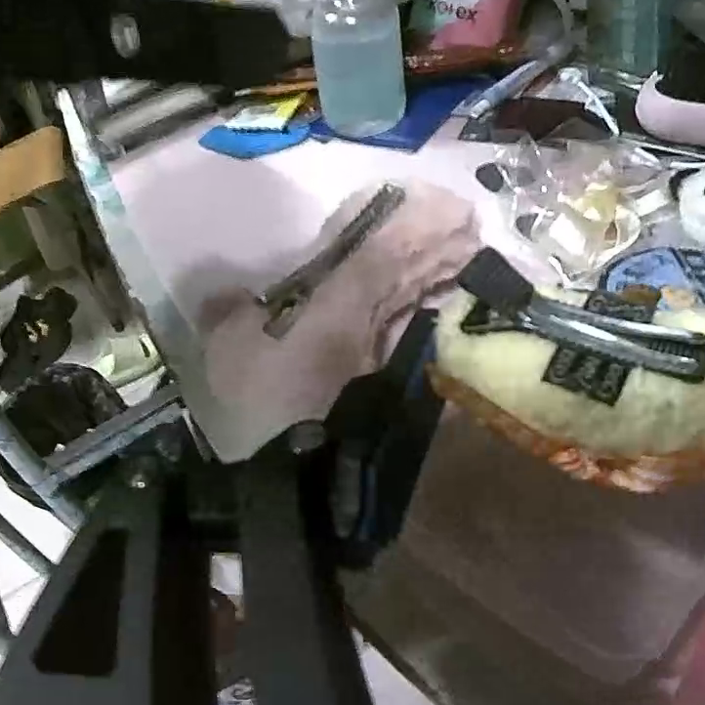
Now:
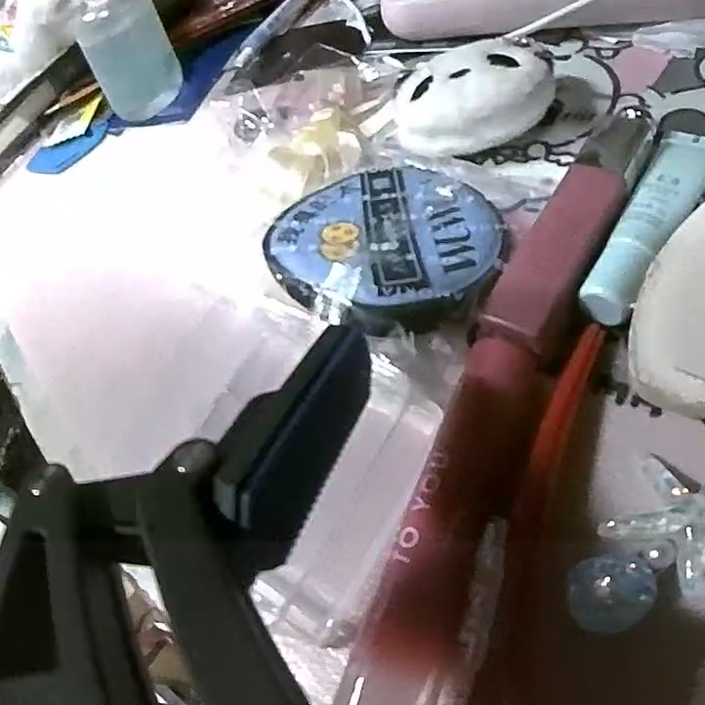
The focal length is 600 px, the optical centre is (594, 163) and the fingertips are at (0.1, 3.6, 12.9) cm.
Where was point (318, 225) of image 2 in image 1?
[654, 284]
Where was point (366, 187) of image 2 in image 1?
[683, 262]
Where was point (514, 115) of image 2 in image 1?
out of view
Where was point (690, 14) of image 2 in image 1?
out of view
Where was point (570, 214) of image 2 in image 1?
out of view
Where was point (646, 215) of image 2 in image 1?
out of view
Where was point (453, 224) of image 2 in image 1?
out of view
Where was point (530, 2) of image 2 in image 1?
out of view
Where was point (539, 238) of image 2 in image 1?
out of view
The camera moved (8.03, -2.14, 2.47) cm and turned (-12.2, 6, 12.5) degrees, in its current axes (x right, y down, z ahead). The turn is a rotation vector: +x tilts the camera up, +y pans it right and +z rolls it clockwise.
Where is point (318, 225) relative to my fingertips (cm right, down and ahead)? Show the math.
Match in image 1: (654, 284)
Lens distortion: too large to triangulate
Estimated depth ≈ 15.6 cm
Right of the camera ≈ -7.8 cm
Down from the camera ≈ 1.7 cm
From the fingertips = (right, down, depth) − fingertips = (-7.8, 1.7, 15.6) − (0.1, 3.6, 12.9) = (-7.9, -1.9, 2.7) cm
Between the fingers? no
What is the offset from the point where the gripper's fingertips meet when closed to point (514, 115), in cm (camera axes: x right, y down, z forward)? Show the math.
Match in image 1: out of view, so can't triangulate
Estimated depth ≈ 20.0 cm
Right of the camera = (x − centre x) × depth / focal length = (514 − 594) × 20.0 / 600 = -2.7 cm
Down from the camera = (y − centre y) × depth / focal length = (115 − 163) × 20.0 / 600 = -1.6 cm
From the fingertips = (right, down, depth) − fingertips = (-2.7, -1.6, 20.0) − (0.1, 3.6, 12.9) = (-2.8, -5.2, 7.1) cm
Between the fingers? no
